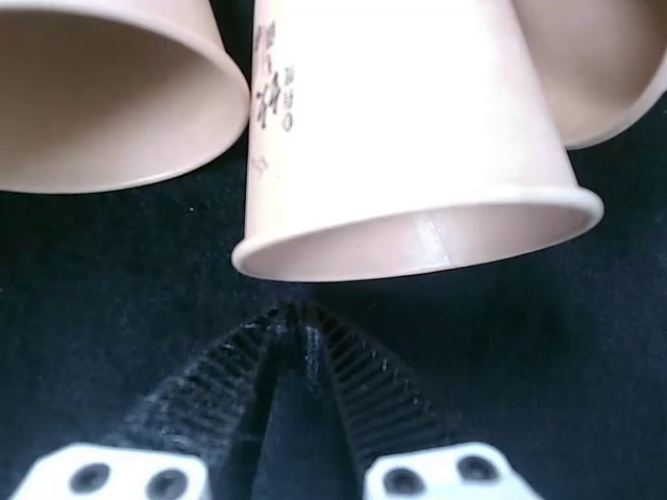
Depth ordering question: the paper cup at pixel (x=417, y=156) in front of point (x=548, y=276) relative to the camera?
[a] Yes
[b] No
[a]
